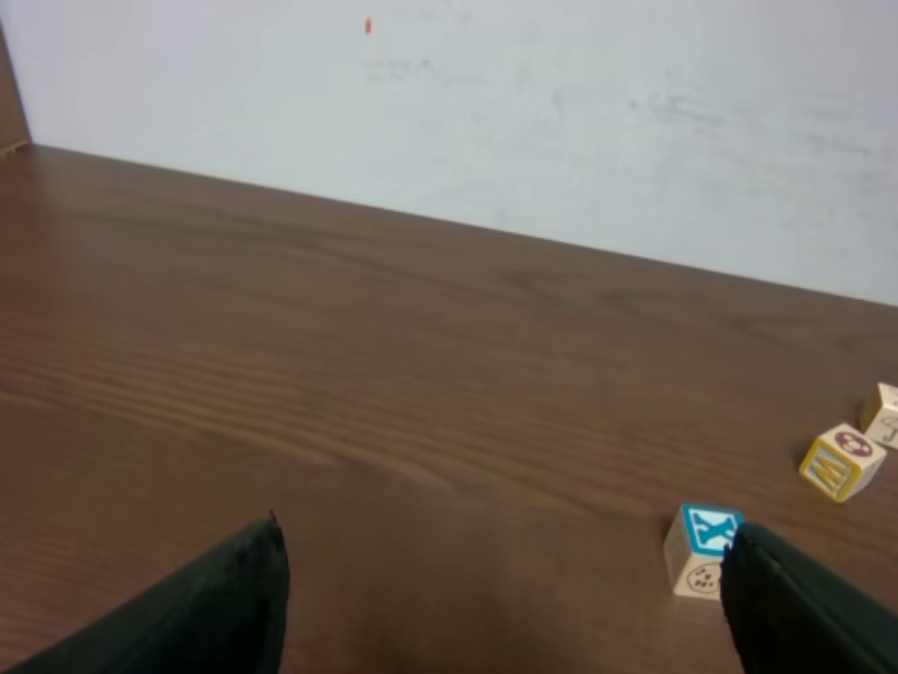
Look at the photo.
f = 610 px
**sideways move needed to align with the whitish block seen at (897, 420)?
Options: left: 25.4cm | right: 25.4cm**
right: 25.4cm

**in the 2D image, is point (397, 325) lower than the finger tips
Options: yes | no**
no

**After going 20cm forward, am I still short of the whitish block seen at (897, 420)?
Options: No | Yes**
Yes

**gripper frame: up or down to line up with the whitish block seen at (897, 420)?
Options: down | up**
down

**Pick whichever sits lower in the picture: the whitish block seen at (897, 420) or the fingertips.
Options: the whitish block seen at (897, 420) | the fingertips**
the fingertips

